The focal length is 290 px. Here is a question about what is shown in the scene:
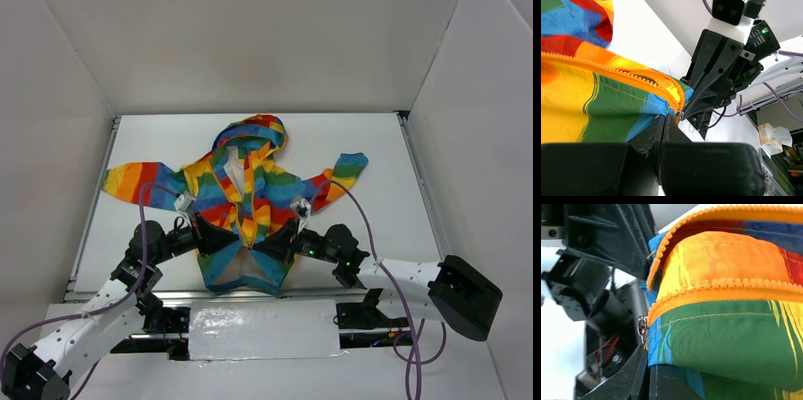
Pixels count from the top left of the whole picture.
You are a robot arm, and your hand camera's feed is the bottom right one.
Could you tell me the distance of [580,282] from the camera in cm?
39.7

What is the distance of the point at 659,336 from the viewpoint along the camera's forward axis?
0.12m

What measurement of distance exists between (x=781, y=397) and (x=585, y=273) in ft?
1.12

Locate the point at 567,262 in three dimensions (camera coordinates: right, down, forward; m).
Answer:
(-0.149, -0.056, 0.412)

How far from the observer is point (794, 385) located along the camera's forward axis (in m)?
0.12

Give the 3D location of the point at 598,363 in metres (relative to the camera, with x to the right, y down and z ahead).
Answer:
(-0.118, 0.099, 0.462)

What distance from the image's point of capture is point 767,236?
0.503 feet

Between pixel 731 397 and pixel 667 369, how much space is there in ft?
0.10

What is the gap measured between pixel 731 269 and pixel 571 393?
41.1 centimetres

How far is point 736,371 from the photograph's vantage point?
11.4cm

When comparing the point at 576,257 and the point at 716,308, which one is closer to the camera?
the point at 716,308

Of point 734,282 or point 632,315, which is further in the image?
point 632,315

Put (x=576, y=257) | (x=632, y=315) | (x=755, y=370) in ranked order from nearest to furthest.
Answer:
(x=755, y=370), (x=576, y=257), (x=632, y=315)

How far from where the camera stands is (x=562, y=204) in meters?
0.21

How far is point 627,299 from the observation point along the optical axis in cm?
53.8

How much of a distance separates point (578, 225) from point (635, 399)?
15.7 centimetres

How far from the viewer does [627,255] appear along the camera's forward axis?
17.8 cm

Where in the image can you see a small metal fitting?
(641, 329)
